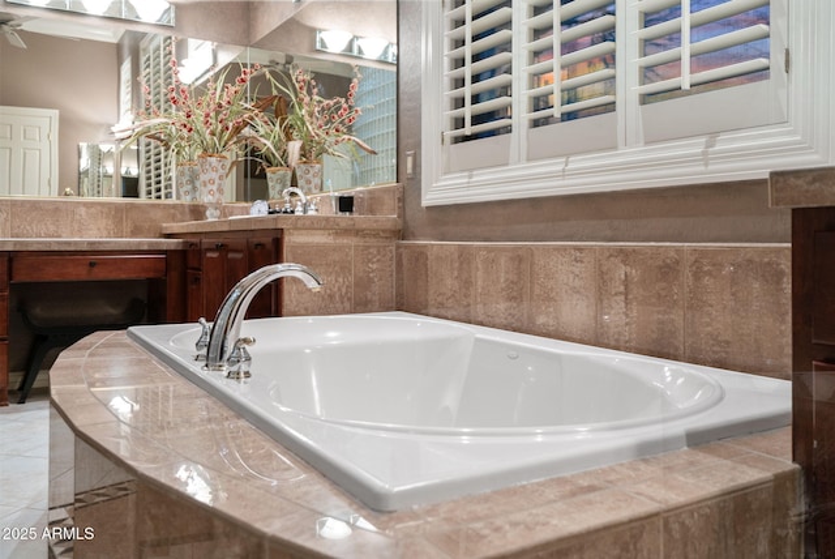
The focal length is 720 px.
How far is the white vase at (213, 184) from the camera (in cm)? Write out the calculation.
Edges: (213, 155), (213, 219)
Physical size ~ 36.0 cm
Size in pixels = 219 - 155 = 64 px
Distance from the camera = focal length * physical size / size in pixels = 720 * 36.0 / 64 = 405.0 cm
